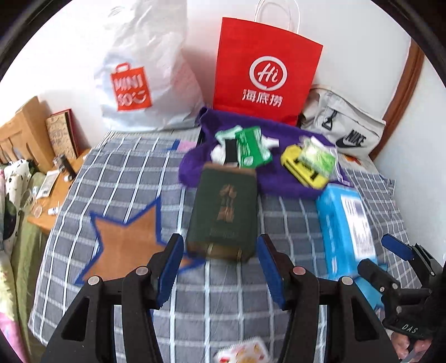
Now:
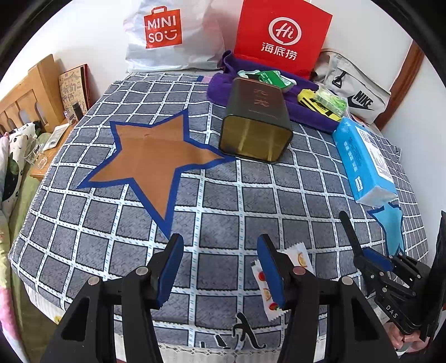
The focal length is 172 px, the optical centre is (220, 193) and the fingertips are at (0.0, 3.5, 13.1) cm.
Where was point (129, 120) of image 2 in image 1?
[106, 213]
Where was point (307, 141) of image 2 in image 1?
[284, 223]
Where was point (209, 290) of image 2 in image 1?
out of view
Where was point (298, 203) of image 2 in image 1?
[262, 300]
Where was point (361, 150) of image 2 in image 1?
[341, 231]
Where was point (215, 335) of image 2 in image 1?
out of view
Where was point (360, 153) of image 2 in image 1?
[339, 234]
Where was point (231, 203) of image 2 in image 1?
[199, 306]
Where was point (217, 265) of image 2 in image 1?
[189, 351]
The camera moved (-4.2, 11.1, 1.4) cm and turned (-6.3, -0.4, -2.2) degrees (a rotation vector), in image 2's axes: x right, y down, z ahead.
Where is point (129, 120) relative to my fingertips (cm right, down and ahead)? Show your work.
Same point in image 1: (106, 213)
Lens distortion: too large to triangulate
Depth ~ 22.1 cm
Right of the camera ~ -14.1 cm
Down from the camera ~ -11.3 cm
From the fingertips = (right, down, depth) - fingertips = (-14.1, -11.3, 22.1) - (0.0, 3.5, 13.1) = (-14.1, -14.8, 9.0) cm
If I closed now, would that point be between the fingertips? no
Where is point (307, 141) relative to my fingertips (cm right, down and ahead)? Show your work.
Same point in image 1: (284, 223)
Lens distortion: too large to triangulate
Depth ~ 25.8 cm
Right of the camera ~ 14.9 cm
Down from the camera ~ -9.0 cm
From the fingertips = (right, down, depth) - fingertips = (14.9, -9.0, 25.8) - (0.0, 3.5, 13.1) = (14.9, -12.5, 12.7) cm
If I closed now, would that point be between the fingertips? no
